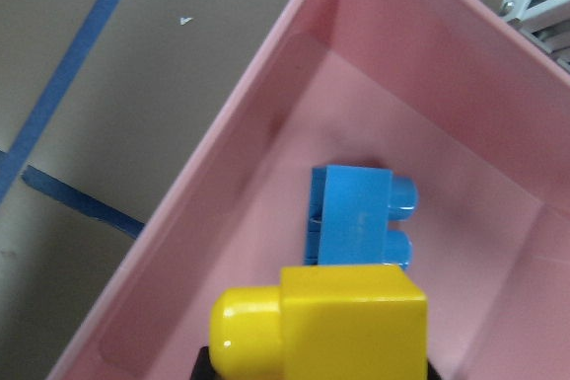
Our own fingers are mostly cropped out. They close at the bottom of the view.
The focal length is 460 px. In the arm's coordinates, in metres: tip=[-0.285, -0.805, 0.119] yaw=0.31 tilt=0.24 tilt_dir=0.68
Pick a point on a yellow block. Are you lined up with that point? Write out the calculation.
Yellow block: at (342, 353)
Going straight down, the gripper lands at: (316, 365)
Offset right in the image ≈ -0.004 m
Offset up in the image ≈ 0.019 m
Image right, in the arm's axes = (cos(yaw), sin(yaw)) = (cos(0.31), sin(0.31)) = (0.952, 0.305)
Image up, in the arm's axes = (-sin(yaw), cos(yaw)) = (-0.305, 0.952)
Move = offset right × image right + offset up × image up = -0.004 × (0.952, 0.305) + 0.019 × (-0.305, 0.952) = (-0.010, 0.017) m
Target = tip + move = (-0.285, -0.805) + (-0.010, 0.017) = (-0.295, -0.788) m
Distance to move = √((-0.010)² + 0.017²) = 0.01972 m
Lined up (within 0.02 m)? 0.01972 < 0.02, so yes
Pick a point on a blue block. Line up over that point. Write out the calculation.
Blue block: at (357, 213)
Going straight down, the gripper lands at: (316, 365)
Offset right in the image ≈ 0.049 m
Offset up in the image ≈ 0.048 m
Image right, in the arm's axes = (cos(yaw), sin(yaw)) = (cos(0.31), sin(0.31)) = (0.952, 0.305)
Image up, in the arm's axes = (-sin(yaw), cos(yaw)) = (-0.305, 0.952)
Move = offset right × image right + offset up × image up = 0.049 × (0.952, 0.305) + 0.048 × (-0.305, 0.952) = (0.032, 0.061) m
Target = tip + move = (-0.285, -0.805) + (0.032, 0.061) = (-0.253, -0.744) m
Distance to move = √(0.032² + 0.061²) = 0.069 m
Already lined up (within 0.02 m)? 0.069 ≥ 0.02, so no
